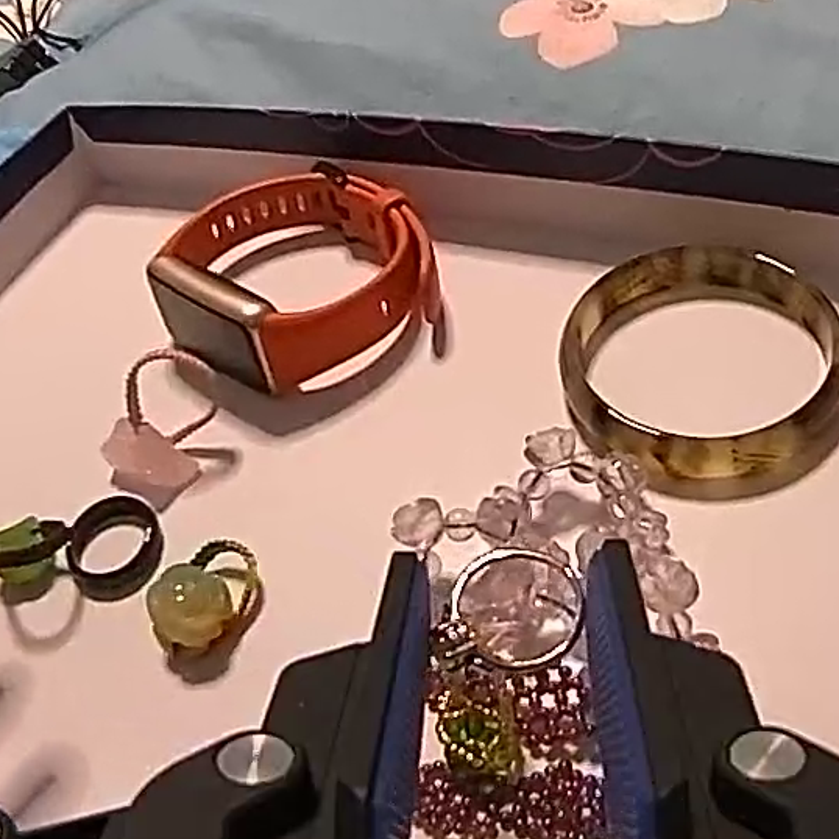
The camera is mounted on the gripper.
open gripper how much for the orange watch at <265, 345>?
Roughly 0.068 meters.

